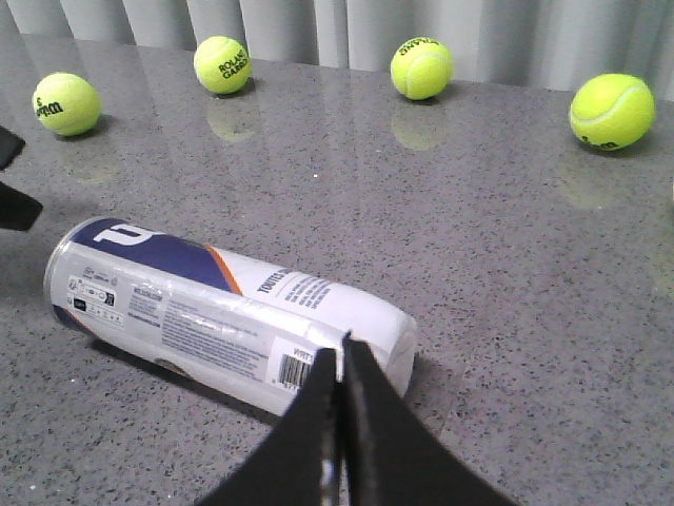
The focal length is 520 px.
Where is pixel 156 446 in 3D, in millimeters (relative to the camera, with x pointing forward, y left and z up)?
(279, 95, -110)

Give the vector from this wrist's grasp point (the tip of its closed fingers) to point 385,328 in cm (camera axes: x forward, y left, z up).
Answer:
(12.2, -2.1, -0.8)

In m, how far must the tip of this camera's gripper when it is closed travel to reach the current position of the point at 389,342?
0.121

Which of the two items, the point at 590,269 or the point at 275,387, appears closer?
the point at 275,387

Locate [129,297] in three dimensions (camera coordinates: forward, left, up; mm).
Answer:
(278, 109, -30)

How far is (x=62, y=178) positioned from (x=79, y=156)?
0.145ft

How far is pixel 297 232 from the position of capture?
0.421 meters

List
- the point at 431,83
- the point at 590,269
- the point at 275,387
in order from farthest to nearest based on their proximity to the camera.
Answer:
the point at 431,83, the point at 590,269, the point at 275,387

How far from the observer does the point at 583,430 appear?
269 millimetres

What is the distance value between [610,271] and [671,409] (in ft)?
0.356

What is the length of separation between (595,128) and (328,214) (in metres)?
0.248

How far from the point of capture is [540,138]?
51.1cm

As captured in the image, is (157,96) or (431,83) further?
(157,96)

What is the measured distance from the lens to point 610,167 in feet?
1.514

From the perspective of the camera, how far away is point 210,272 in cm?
27.3

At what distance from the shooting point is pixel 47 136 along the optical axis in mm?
595

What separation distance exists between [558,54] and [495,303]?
39.0cm

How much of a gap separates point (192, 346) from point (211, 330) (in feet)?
0.049

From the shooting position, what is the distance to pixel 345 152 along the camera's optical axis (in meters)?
0.519

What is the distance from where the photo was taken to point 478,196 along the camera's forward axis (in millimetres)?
441

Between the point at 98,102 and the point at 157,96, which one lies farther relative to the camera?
the point at 157,96

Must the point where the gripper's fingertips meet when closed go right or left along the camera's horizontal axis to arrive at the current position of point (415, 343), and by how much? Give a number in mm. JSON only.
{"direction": "right", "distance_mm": 38}

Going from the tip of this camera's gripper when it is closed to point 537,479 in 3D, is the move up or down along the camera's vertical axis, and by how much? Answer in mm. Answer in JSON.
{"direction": "down", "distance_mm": 82}

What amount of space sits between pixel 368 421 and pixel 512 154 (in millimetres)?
455

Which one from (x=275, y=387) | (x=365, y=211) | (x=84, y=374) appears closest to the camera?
(x=275, y=387)

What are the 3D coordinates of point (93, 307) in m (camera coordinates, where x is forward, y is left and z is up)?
(0.288, 0.132, -0.037)

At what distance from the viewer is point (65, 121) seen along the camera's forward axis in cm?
57.0
